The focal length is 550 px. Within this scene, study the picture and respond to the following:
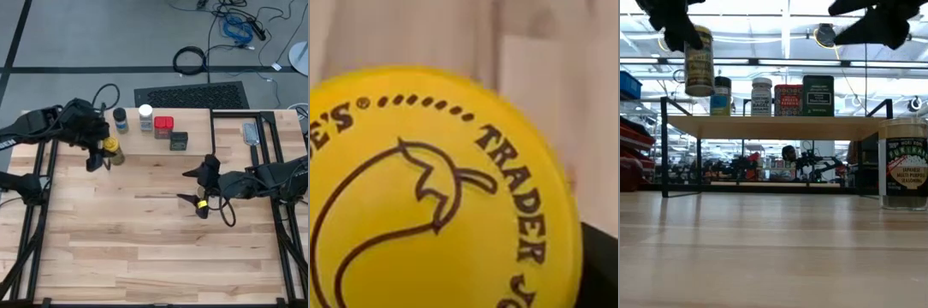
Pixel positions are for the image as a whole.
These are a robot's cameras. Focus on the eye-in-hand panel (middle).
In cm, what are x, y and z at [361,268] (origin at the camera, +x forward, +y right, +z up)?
(6.9, -1.3, -1.5)

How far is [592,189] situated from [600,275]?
333mm

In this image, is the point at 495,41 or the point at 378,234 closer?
the point at 378,234

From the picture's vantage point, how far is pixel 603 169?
0.411m

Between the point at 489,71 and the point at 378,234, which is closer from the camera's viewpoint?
the point at 378,234

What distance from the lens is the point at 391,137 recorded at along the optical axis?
0.243 ft

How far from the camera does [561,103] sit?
422 millimetres

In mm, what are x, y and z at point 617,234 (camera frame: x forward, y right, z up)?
(396, 98, -53)

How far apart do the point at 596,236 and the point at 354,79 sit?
0.044 m

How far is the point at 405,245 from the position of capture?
0.071 metres

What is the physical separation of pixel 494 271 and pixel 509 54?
1.203ft

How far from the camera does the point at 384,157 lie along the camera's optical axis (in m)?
0.073

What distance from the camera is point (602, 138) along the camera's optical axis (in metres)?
0.419

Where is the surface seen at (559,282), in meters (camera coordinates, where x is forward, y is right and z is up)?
(0.074, 0.012, -0.016)

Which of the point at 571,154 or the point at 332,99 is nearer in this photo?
the point at 332,99

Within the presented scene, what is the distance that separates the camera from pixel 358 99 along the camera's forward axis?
75 millimetres

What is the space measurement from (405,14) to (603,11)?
15.8 centimetres

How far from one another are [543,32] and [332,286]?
1.298ft

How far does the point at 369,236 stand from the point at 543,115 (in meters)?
0.353

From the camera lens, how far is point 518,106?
41.3cm

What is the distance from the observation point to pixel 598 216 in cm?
39.8
